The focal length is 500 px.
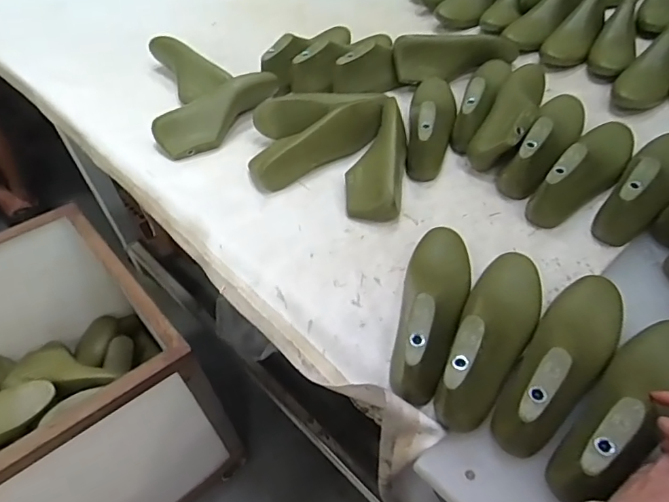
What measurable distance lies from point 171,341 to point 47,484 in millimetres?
607

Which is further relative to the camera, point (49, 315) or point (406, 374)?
point (49, 315)

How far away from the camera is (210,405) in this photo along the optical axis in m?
0.987

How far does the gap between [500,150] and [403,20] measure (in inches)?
23.25

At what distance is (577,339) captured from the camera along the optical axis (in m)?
0.562

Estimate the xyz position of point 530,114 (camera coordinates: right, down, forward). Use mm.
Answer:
(309, -215, 794)

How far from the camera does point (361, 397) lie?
1.917 ft

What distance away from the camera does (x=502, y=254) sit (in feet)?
2.267

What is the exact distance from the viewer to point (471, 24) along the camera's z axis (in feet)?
3.780

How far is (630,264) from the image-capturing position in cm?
70.1

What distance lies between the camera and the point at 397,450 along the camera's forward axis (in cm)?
58.1

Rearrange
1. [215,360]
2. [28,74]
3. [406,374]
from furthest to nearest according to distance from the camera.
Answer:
[215,360] > [28,74] > [406,374]

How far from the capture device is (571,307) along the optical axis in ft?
1.977

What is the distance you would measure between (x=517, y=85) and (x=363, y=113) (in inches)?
10.57

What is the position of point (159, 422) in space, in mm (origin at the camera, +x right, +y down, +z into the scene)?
(-409, 400, 1154)

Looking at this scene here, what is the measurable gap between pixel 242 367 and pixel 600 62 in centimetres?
111.3

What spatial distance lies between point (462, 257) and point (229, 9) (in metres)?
1.025

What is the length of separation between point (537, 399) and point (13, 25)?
5.368ft

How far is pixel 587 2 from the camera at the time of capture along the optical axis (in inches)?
42.11

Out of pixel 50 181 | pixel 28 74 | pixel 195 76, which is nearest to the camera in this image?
pixel 195 76

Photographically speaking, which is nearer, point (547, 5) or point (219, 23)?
point (547, 5)

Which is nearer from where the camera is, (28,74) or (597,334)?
(597,334)

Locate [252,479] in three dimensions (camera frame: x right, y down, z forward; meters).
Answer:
(-0.210, 0.588, 1.280)
